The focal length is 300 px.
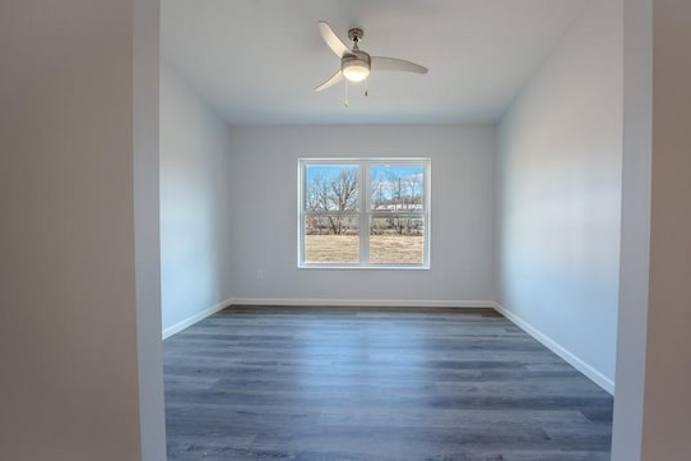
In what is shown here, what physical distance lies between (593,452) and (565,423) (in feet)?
0.73

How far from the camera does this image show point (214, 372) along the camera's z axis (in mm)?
2259

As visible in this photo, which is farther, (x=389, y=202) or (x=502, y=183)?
(x=389, y=202)

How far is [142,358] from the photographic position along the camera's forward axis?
2.72 ft

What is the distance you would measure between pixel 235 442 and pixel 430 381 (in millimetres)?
1230

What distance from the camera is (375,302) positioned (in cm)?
425

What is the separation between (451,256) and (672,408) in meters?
3.52

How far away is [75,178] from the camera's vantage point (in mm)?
838

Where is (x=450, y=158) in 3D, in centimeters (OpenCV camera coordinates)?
(153, -101, 413)

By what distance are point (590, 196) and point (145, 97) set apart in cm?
245

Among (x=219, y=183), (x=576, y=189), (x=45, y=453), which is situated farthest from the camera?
(x=219, y=183)

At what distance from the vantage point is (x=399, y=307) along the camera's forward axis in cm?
413

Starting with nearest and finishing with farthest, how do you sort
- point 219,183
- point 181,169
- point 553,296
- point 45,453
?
point 45,453 → point 553,296 → point 181,169 → point 219,183

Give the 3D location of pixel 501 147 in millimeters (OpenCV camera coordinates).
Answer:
(2083, -1084, 3767)

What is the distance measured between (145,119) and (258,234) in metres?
3.72

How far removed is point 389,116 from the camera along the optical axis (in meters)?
3.96

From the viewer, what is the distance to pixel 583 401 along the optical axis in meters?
1.65

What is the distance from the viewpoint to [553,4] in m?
1.92

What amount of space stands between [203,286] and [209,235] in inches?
25.2

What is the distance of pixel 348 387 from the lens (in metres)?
1.94

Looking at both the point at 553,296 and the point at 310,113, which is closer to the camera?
the point at 553,296

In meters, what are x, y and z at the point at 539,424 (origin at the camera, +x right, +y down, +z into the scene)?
(1.03, 1.02, 1.45)

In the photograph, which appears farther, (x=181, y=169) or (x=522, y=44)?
(x=181, y=169)
